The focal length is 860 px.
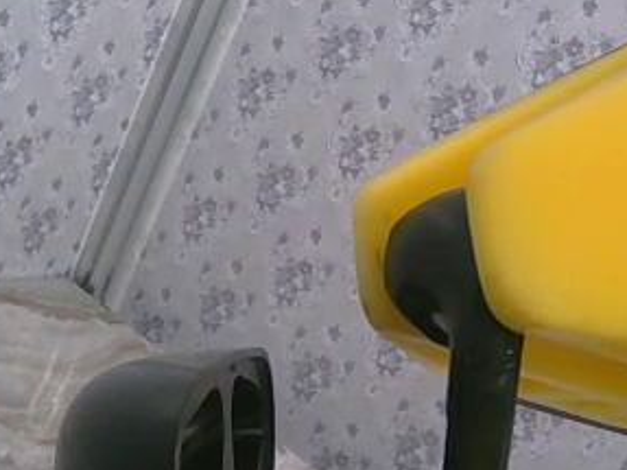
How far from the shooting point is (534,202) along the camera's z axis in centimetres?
6.4

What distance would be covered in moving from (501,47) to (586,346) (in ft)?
2.110

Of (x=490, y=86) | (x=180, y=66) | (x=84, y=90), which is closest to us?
(x=490, y=86)

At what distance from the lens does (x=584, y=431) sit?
0.645 meters

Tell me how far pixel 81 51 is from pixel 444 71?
29.6 cm

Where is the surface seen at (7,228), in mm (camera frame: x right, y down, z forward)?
(-266, -5, 742)

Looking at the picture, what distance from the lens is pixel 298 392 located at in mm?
768

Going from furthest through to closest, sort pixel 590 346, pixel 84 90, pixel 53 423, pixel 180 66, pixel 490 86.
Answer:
pixel 180 66, pixel 84 90, pixel 490 86, pixel 53 423, pixel 590 346

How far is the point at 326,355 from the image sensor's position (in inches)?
29.73

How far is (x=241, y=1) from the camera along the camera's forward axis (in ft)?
2.593

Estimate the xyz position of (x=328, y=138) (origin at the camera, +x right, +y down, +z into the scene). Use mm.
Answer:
(12, -80, 752)

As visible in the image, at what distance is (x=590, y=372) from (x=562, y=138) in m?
0.036

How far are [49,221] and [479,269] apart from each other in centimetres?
75.9

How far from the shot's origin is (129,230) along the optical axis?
2.770 ft

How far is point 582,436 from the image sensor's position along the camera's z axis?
646mm

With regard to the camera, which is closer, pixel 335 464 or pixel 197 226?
pixel 335 464

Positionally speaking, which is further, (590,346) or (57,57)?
(57,57)

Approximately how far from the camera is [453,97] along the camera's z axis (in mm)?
698

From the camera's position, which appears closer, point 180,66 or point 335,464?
point 335,464

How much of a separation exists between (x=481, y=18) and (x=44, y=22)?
336 millimetres

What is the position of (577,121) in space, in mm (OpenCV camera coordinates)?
(19, -8, 63)

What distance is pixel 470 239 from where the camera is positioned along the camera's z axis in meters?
0.070

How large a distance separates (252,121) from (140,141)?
113mm
